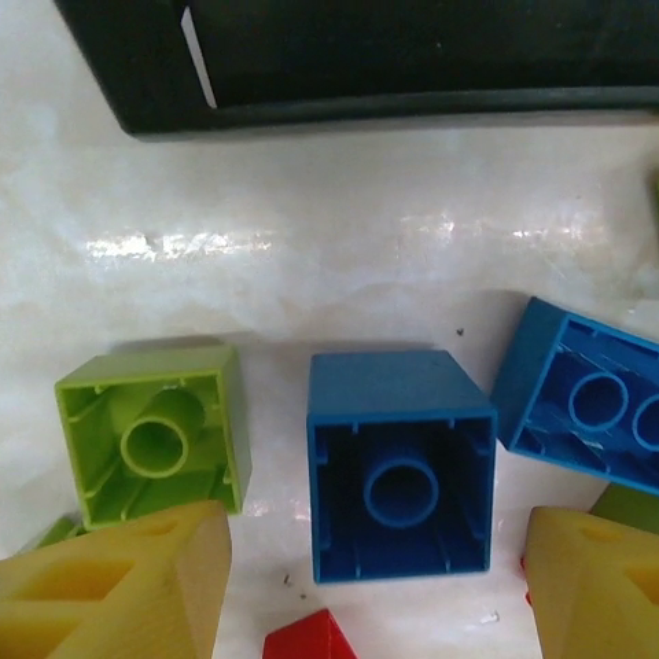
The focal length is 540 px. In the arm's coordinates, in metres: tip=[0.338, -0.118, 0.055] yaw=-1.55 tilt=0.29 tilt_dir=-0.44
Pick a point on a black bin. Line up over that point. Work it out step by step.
Black bin: at (494, 103)
Spot straight below the gripper: (374, 514)
Error right in the image ≈ 0.019 m
Error up in the image ≈ 0.072 m
Image right, in the arm's axes = (cos(yaw), sin(yaw)) = (cos(-1.55), sin(-1.55)) = (0.021, -1.000)
Image up, in the arm's axes = (-sin(yaw), cos(yaw)) = (1.000, 0.021)
Move = error right × image right + error up × image up = 0.019 × (0.021, -1.000) + 0.072 × (1.000, 0.021) = (0.072, -0.017) m
Goal = tip + move = (0.338, -0.118) + (0.072, -0.017) = (0.410, -0.135) m
Distance to move = √(0.072² + (-0.017)²) = 0.074 m
Lined up already (within 0.02 m)? 0.074 ≥ 0.02, so no
